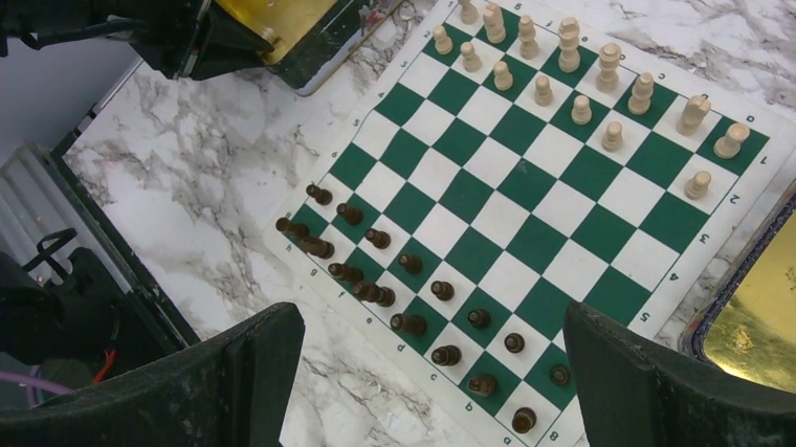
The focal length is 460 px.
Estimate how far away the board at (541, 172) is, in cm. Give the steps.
Physical span ≈ 33.4 cm
Opposite edges: (398, 366), (634, 48)
Span in the image = √((634 − 398)² + (366 − 48)²) = 396 px
Distance = focal length × physical span ÷ span in the image = 460 × 33.4 ÷ 396 = 38.8 cm
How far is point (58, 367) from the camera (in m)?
0.46
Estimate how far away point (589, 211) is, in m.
0.36
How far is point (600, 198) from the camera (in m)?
0.36
